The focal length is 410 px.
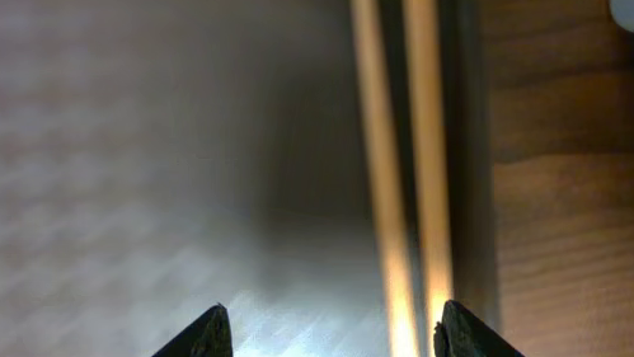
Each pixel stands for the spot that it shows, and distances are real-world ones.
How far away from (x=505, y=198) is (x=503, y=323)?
0.044 metres

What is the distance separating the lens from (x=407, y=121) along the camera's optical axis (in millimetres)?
143

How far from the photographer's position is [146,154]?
0.478ft

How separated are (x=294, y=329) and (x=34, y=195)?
103 mm

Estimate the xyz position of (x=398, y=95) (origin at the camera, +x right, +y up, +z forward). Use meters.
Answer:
(0.028, 0.029, 0.143)

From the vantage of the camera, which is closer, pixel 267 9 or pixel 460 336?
pixel 460 336

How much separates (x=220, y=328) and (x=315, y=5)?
0.110m

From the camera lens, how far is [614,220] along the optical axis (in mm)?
141

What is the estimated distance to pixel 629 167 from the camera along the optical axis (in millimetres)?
141

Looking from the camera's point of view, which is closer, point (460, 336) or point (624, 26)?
point (460, 336)

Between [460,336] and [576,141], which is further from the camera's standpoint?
[576,141]

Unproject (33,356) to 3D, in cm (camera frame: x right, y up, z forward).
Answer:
(-10.0, -6.3, 14.5)

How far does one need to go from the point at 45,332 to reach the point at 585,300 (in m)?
0.190

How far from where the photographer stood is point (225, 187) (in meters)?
0.144

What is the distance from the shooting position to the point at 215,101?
0.145m

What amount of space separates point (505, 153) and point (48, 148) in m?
0.160

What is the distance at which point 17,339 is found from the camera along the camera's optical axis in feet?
0.476

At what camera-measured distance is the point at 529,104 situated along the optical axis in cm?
14.3

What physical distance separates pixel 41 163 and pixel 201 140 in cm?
5.7

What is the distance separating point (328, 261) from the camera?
14.3 cm

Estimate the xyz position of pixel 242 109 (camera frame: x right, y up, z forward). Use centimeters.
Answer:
(-2.6, 2.4, 14.5)
